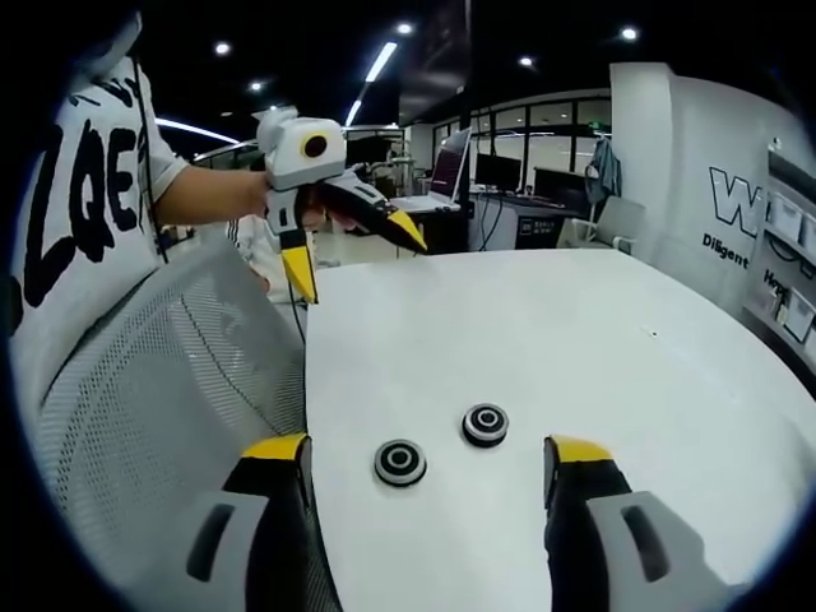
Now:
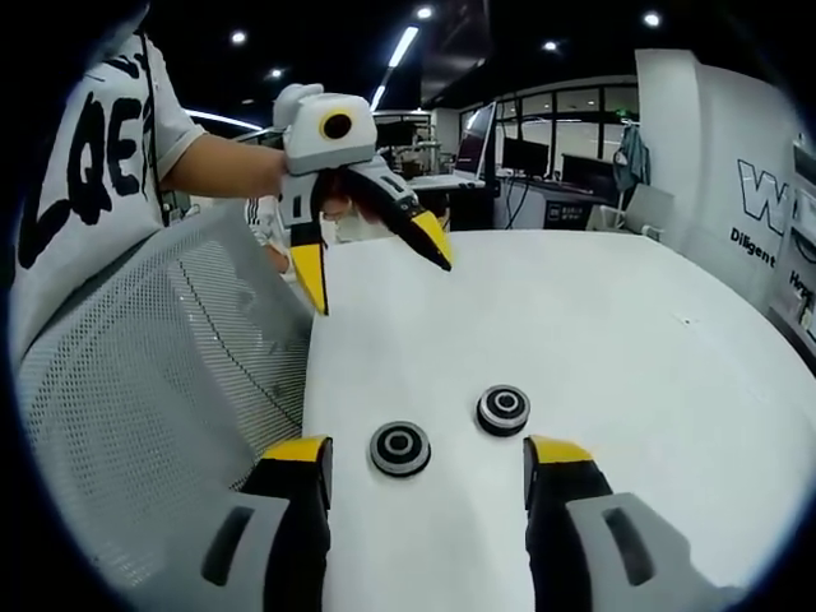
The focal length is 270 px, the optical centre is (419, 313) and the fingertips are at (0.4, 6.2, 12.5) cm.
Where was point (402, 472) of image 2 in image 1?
[402, 482]
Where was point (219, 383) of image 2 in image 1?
[227, 414]
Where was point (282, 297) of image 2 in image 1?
[277, 331]
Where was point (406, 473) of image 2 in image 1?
[406, 483]
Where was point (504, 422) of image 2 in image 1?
[487, 436]
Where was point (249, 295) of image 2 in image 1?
[247, 329]
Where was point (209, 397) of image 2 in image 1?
[220, 427]
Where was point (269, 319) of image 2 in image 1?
[266, 351]
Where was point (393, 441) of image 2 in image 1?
[394, 457]
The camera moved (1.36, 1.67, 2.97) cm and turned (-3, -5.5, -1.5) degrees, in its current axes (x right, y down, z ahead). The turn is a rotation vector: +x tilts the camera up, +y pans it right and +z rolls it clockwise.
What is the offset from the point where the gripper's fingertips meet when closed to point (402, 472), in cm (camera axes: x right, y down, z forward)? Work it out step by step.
In image 1: (402, 482)
Lens distortion: large, but it has little effect on this depth
With the camera's turn undone = (402, 482) rotated by (3, 5.5, 1.5) degrees = (424, 462)
Disparity in x = 424 - 402 = 22 px
Pixels from centre = 424 - 419 = 5 px
Depth = (focal length * move right - pixels from centre * move ahead) / disparity = (270 * 1.36 - 5 * 2.97) / 22 = (367.2 - 14.85) / 22 = 352.35 / 22 = 16.0 cm
Right of the camera: about -1.1 cm
Down from the camera: about 10.8 cm
Offset = (right, down, depth) - fingertips = (-1.1, 10.8, 16.0) - (0.4, 6.2, 12.5) = (-1.5, 4.6, 3.5) cm
Would closing now pinch that exact spot? no
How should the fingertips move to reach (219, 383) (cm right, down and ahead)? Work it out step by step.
In image 1: (227, 414)
Lens distortion: large, but it has little effect on this depth
With the camera's turn undone = (227, 414) rotated by (3, 5.5, 1.5) degrees = (264, 388)
Disparity in x = 264 - 219 = 45 px
Pixels from centre = 264 - 419 = -155 px
Depth = (focal length * move right - pixels from centre * move ahead) / disparity = (270 * 1.36 - (-155) * 2.97) / 45 = (367.2 - (-460.35)) / 45 = 827.55 / 45 = 18.4 cm
Right of the camera: about -17.5 cm
Down from the camera: about 6.1 cm
Offset = (right, down, depth) - fingertips = (-17.5, 6.1, 18.4) - (0.4, 6.2, 12.5) = (-17.9, -0.1, 5.9) cm
Would closing now pinch that exact spot? no
